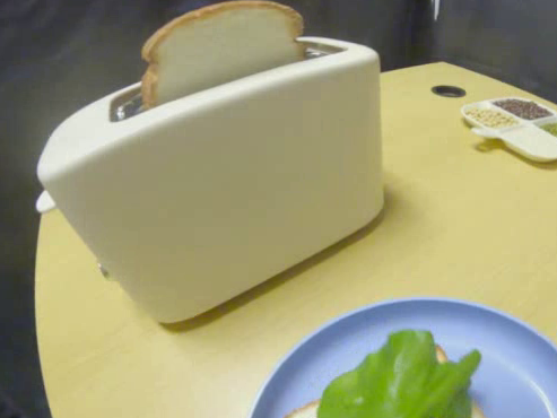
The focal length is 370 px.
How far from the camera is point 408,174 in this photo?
37.0cm

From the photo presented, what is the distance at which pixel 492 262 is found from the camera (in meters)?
0.26

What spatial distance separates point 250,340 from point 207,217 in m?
0.11

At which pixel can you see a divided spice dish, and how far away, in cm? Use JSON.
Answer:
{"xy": [528, 125], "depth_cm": 39.1}

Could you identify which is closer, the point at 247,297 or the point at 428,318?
the point at 428,318

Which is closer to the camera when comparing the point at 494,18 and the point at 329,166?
the point at 329,166

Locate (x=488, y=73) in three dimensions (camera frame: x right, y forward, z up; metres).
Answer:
(0.429, 0.691, 0.378)

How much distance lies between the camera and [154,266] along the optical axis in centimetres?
22.1

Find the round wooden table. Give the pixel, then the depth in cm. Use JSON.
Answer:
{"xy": [511, 238], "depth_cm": 27.3}

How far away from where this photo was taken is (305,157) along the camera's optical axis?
221mm

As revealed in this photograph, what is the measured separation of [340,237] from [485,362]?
151 millimetres

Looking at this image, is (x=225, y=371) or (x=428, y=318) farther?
(x=225, y=371)

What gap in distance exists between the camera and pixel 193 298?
0.817ft

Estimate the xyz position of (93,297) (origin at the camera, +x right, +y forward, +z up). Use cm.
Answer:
(-18.8, 32.5, -8.4)

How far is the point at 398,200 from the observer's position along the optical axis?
33.8 centimetres

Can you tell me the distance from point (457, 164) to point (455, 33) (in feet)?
1.87

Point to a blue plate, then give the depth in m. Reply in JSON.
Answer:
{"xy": [545, 385], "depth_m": 0.148}

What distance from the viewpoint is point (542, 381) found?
0.494 ft

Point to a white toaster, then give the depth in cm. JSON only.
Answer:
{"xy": [216, 193], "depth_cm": 20.8}

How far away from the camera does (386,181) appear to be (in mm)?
366

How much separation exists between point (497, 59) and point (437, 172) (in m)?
0.53
